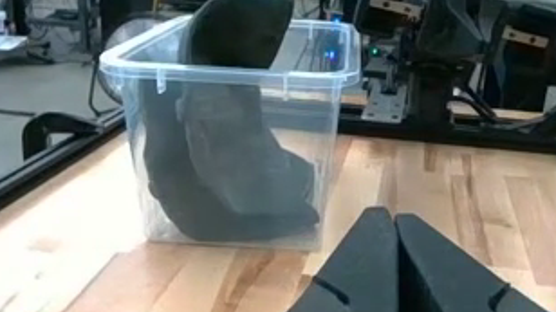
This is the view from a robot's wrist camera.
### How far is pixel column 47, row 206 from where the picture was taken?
0.554m from the camera.

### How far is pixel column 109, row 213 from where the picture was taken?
0.543m from the camera.

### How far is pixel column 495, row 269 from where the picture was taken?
0.449m from the camera.

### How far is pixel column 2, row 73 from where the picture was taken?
4.082m from the camera.

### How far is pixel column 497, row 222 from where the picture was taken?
0.519m from the camera.

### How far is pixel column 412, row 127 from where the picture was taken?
0.721m from the camera.

